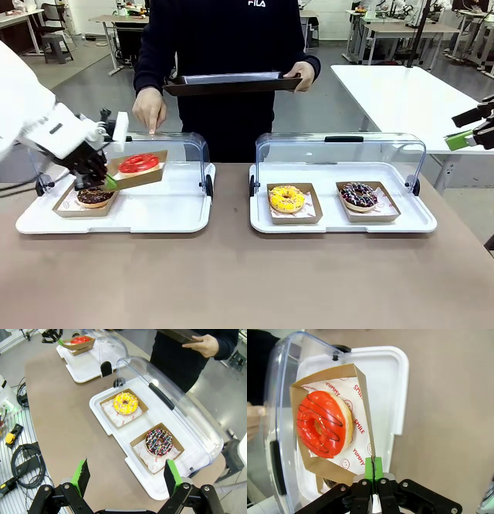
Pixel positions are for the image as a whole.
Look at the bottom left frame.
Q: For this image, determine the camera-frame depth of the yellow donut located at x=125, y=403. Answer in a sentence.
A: The yellow donut located at x=125, y=403 is at a depth of 0.526 meters.
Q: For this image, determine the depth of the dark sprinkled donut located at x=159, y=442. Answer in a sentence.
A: The dark sprinkled donut located at x=159, y=442 is at a depth of 0.443 meters.
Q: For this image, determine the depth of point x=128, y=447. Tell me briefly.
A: Point x=128, y=447 is at a depth of 0.461 meters.
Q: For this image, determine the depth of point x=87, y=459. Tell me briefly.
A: Point x=87, y=459 is at a depth of 0.452 meters.
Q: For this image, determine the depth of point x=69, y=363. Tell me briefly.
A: Point x=69, y=363 is at a depth of 0.673 meters.
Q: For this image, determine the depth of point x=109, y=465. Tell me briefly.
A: Point x=109, y=465 is at a depth of 0.447 meters.
